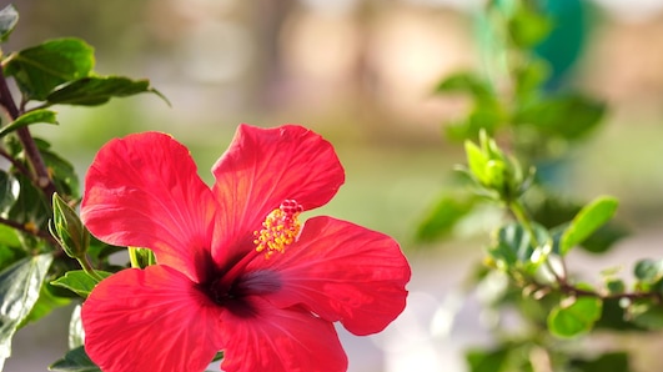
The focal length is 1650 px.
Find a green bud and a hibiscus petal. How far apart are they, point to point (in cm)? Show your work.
Green bud: at (69, 229), depth ≈ 57.2 cm
Hibiscus petal: at (340, 275), depth ≈ 59.2 cm
Gap in the image plane ≈ 9.5 cm
Depth gap = 59.2 - 57.2 = 2.0 cm
Distance = sqrt(gap in the image plane^2 + depth gap^2) = sqrt(9.5^2 + 2.0^2) = 9.7 cm
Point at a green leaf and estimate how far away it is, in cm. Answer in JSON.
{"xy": [98, 90], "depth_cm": 64.7}
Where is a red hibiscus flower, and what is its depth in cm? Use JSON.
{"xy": [234, 267], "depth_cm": 60.2}
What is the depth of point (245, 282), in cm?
60.4
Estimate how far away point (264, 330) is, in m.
0.575
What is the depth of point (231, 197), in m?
0.600
